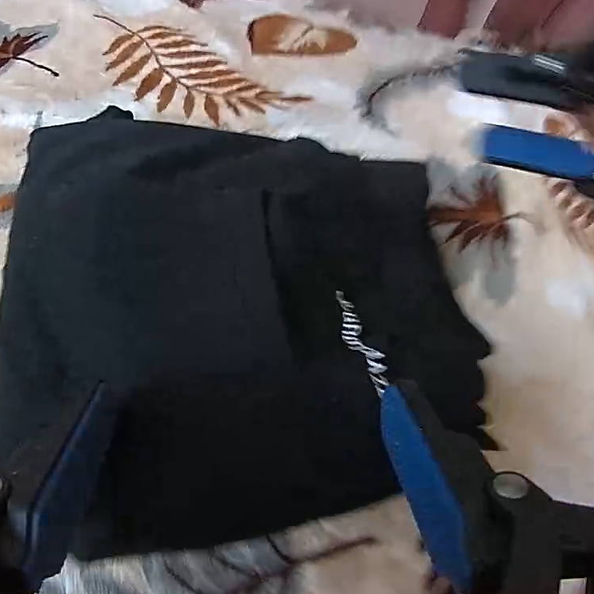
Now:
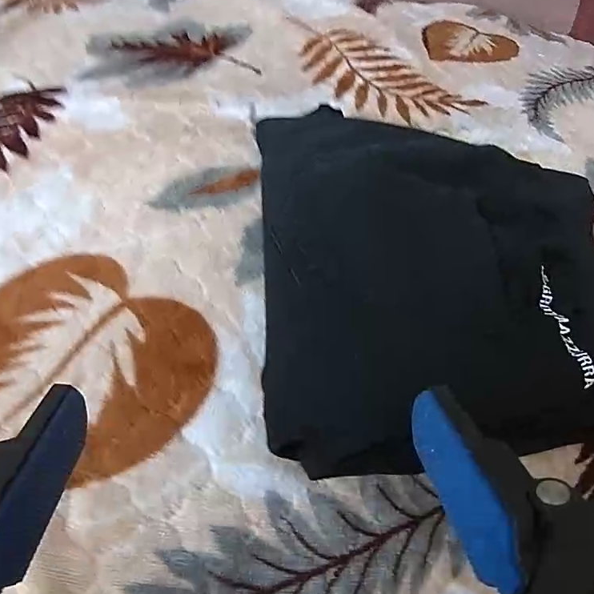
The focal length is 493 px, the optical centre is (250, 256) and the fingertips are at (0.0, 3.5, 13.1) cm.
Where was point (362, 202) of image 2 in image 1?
[122, 220]
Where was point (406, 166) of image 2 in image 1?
[184, 170]
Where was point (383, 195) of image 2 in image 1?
[149, 211]
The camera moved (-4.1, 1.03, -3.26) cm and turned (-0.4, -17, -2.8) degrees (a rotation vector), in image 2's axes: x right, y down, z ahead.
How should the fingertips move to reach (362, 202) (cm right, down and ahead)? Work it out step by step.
In image 1: (122, 220)
Lens distortion: small
With the camera's turn undone = (122, 220) rotated by (0.4, 17, 2.8) degrees = (273, 215)
Parallax in x = 273 - 362 = -89 px
Pixels from centre = 273 - 250 = 23 px
Depth = (focal length × move right - pixels from centre × move ahead) / parallax = (493 × (-4.1) - 23 × (-3.26)) / (-89) = (-2021.3 - (-74.98)) / (-89) = -1946.32 / (-89) = 21.9 cm
Right of the camera ≈ 5.1 cm
Down from the camera ≈ -2.5 cm
Offset = (right, down, depth) - fingertips = (5.1, -2.5, 21.9) - (0.0, 3.5, 13.1) = (5.1, -6.0, 8.8) cm
Between the fingers? no
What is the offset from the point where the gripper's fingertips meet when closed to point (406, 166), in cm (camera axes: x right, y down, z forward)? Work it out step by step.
In image 1: (184, 170)
Lens distortion: too large to triangulate
Depth ≈ 23.6 cm
Right of the camera ≈ 7.8 cm
Down from the camera ≈ -4.6 cm
Offset = (right, down, depth) - fingertips = (7.8, -4.6, 23.6) - (0.0, 3.5, 13.1) = (7.8, -8.1, 10.5) cm
Between the fingers? no
